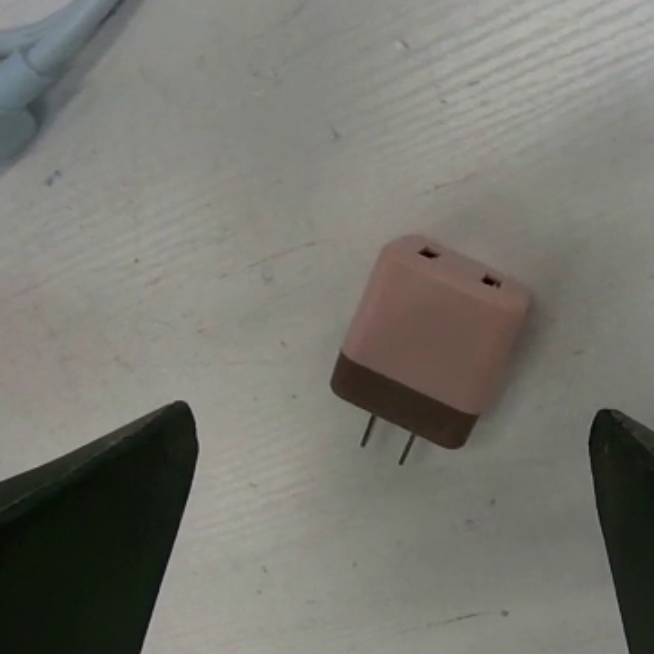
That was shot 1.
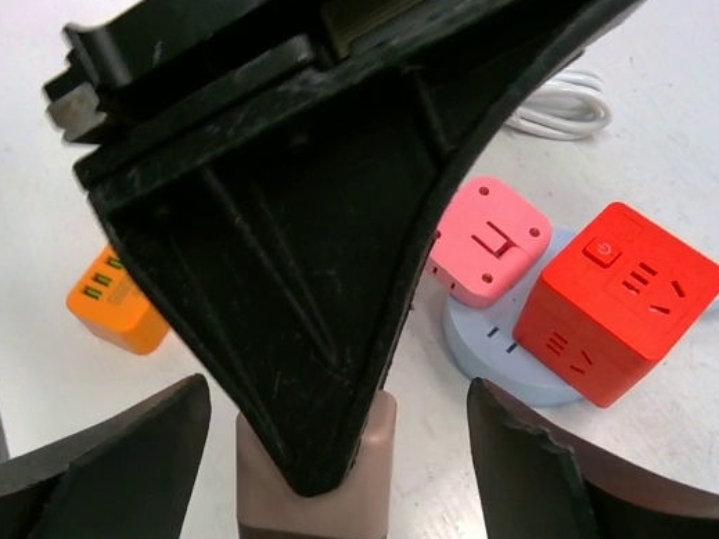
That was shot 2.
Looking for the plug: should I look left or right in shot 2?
right
